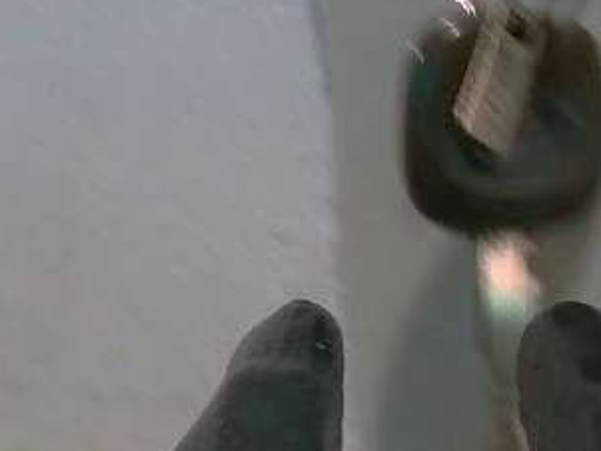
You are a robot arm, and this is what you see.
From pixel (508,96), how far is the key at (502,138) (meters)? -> around 0.006m
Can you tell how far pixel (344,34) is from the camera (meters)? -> around 0.143m
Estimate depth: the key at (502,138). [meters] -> around 0.120m
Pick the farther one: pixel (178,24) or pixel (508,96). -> pixel (178,24)
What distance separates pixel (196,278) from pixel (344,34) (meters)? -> around 0.067m
